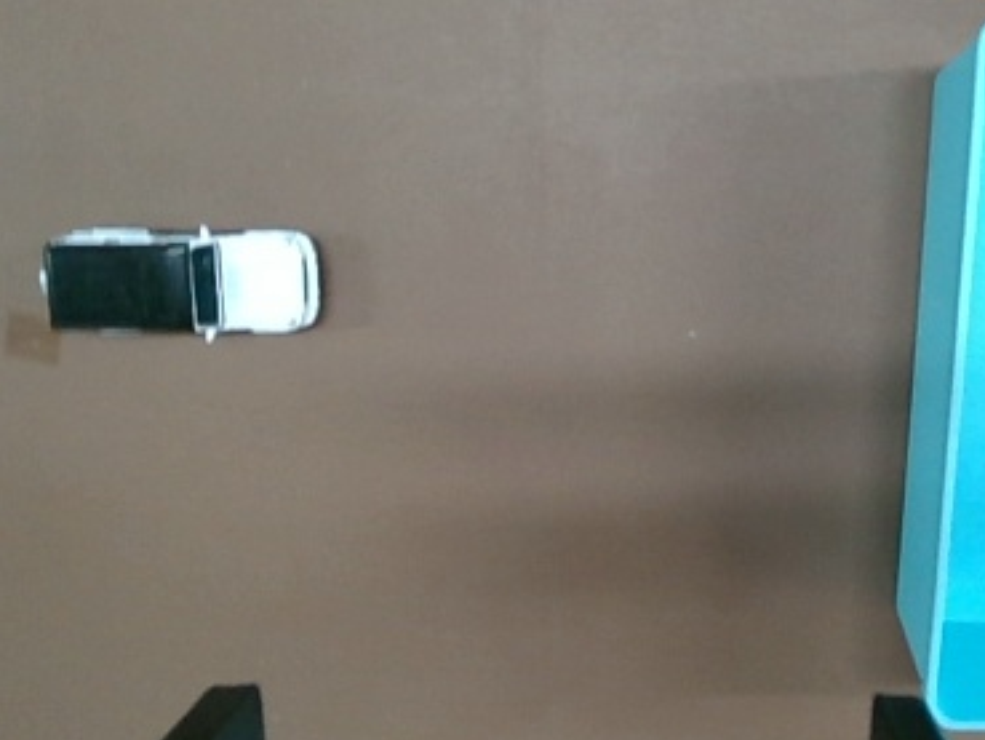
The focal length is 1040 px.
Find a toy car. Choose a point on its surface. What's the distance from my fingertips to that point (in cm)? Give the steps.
Where the fingertips would meet: pixel (576, 719), depth ≈ 16.4 cm
Toy car: pixel (206, 284), depth ≈ 51.1 cm
Forward = object depth - fingertip depth = 51.1 - 16.4 = 34.7 cm
Right of the fingertips ≈ -20.6 cm
Down from the fingertips ≈ -8.9 cm
Straight-line distance = √(forward² + right² + down²) = √(34.7² + (-20.6)² + (-8.9)²) = 41.3 cm
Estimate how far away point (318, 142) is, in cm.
53.5
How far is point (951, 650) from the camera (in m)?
0.538
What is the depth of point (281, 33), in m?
0.526
